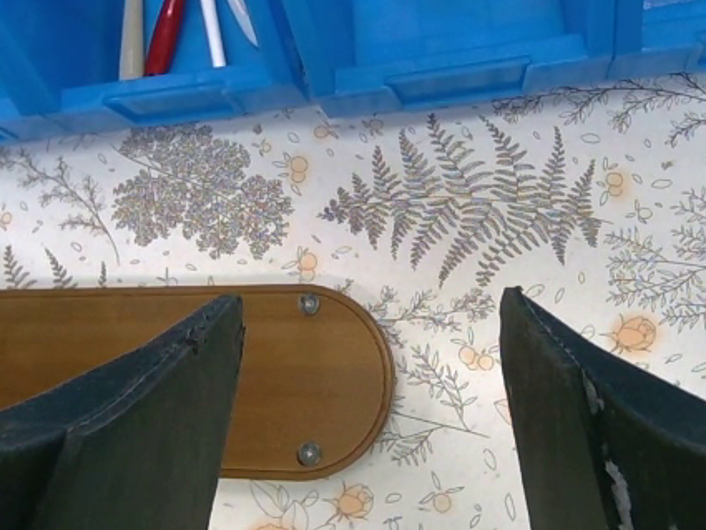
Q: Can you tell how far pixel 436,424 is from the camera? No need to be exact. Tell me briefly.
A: Pixel 436,424 sits about 351 mm away.
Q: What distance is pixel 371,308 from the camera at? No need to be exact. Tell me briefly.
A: The depth is 369 mm.
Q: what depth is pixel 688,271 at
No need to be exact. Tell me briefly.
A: Roughly 334 mm.
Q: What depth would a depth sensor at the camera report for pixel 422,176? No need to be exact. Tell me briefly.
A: Pixel 422,176 sits about 375 mm away.
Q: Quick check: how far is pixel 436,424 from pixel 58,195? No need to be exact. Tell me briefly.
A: Estimated: 281 mm.
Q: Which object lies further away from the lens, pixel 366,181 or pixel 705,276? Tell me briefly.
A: The more distant is pixel 366,181.
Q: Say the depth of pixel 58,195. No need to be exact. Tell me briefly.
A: Close to 429 mm.
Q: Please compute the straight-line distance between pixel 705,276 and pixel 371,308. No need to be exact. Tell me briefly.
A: Looks like 177 mm.
